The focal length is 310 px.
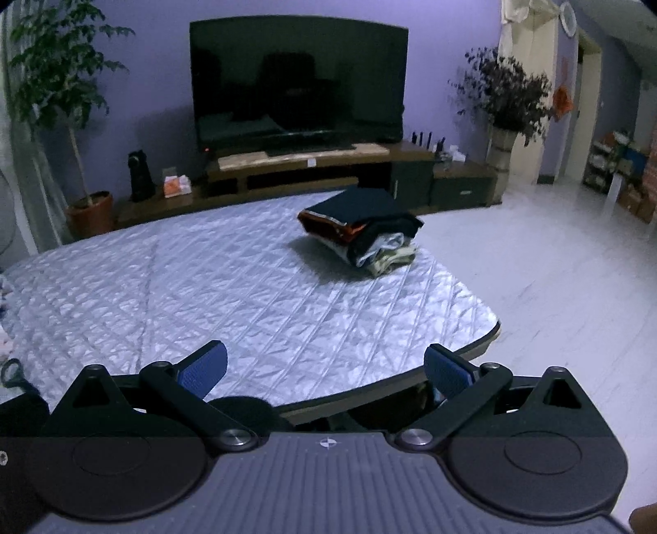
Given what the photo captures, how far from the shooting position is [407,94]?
152.6 cm

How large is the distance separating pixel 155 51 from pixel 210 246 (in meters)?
1.152

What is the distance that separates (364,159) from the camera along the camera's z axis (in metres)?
1.323

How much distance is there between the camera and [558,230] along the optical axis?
172.7 centimetres

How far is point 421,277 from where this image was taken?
1.915 ft

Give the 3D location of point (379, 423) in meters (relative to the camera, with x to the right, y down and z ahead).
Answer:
(0.105, 0.306, 0.605)

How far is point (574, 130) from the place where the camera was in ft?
7.202

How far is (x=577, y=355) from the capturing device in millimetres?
909

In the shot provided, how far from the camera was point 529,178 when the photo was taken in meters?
2.249

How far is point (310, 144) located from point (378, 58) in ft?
1.800

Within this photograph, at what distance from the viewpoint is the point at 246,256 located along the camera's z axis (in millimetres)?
638

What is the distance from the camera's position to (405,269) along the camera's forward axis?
0.607 m

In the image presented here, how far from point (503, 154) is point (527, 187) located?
100.1cm

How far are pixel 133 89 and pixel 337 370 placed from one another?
4.979 feet

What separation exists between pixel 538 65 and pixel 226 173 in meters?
2.305

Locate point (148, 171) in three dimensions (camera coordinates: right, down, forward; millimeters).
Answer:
(-840, -503, 1173)

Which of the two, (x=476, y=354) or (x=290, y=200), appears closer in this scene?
(x=476, y=354)

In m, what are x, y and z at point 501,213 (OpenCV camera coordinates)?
(1.163, -0.461, 1.824)

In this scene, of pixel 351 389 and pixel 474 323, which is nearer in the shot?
pixel 351 389

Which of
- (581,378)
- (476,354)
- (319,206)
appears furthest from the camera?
(581,378)

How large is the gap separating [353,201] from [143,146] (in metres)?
1.219

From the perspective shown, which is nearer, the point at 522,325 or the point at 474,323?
the point at 474,323

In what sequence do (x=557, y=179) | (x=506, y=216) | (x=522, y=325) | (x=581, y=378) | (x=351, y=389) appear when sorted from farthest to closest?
(x=557, y=179) > (x=506, y=216) > (x=522, y=325) > (x=581, y=378) > (x=351, y=389)
